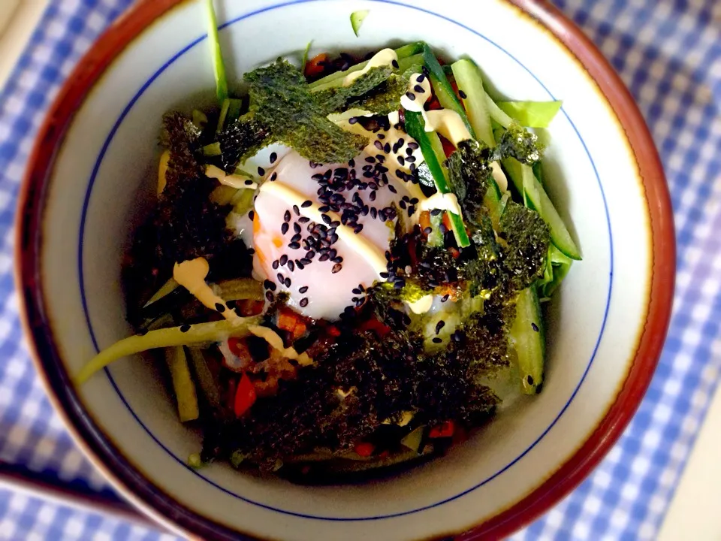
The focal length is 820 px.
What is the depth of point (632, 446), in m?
0.25
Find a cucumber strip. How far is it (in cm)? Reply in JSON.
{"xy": [167, 342], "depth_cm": 21.4}
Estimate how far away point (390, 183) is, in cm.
22.5
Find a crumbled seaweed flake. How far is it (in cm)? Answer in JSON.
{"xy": [297, 116], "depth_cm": 21.5}
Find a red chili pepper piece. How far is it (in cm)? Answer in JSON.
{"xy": [244, 396], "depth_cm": 22.1}
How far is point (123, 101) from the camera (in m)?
0.20
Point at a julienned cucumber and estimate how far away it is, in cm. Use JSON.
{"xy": [435, 166], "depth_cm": 21.8}
